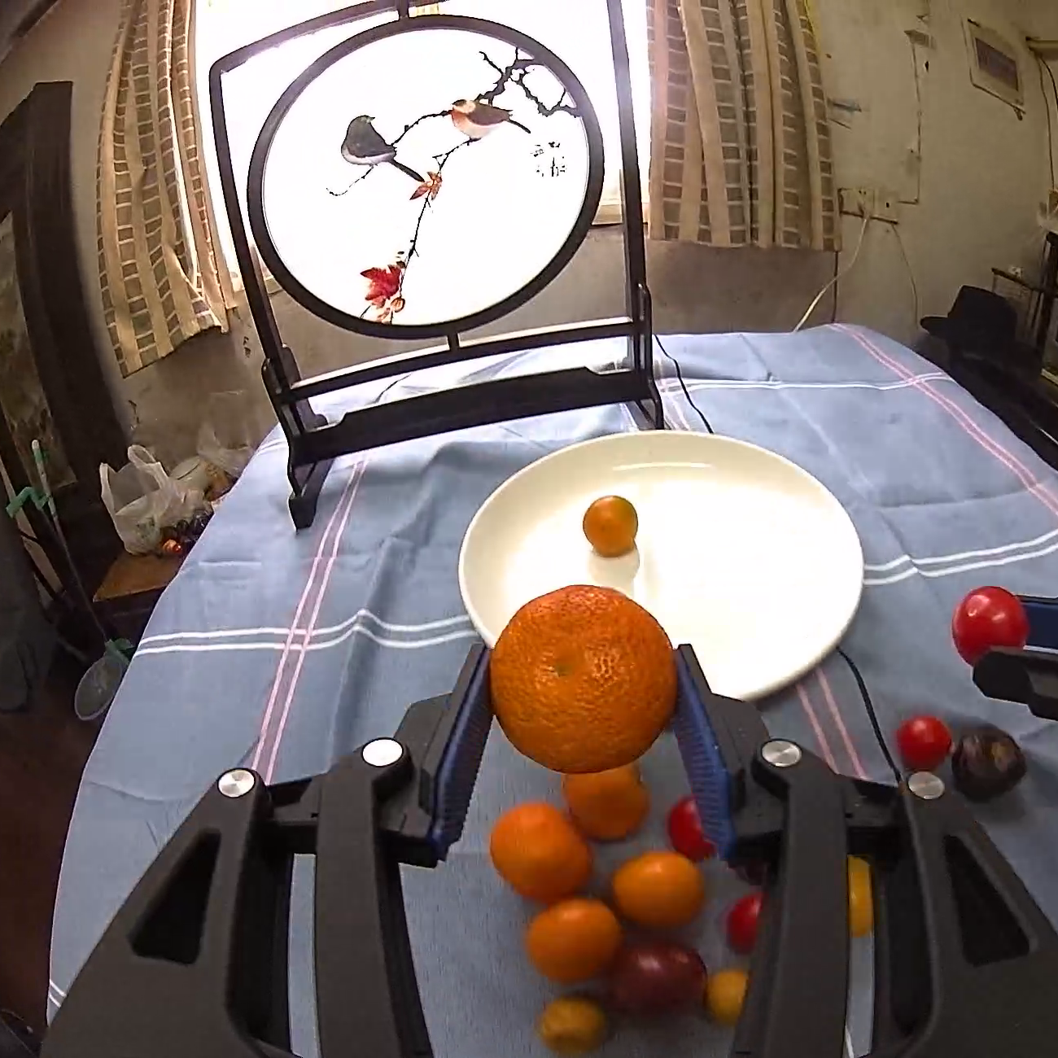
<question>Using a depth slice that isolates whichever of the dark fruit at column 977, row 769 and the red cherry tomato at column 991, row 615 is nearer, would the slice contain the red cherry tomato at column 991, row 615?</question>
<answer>Yes</answer>
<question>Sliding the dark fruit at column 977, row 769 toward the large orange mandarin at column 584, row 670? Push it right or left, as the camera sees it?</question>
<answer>Left</answer>
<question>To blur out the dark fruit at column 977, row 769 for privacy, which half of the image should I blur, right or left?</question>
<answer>Right</answer>
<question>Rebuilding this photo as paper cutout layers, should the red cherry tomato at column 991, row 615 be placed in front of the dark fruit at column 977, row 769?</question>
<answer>Yes</answer>
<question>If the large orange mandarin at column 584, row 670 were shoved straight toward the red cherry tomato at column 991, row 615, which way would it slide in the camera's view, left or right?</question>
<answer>Right</answer>
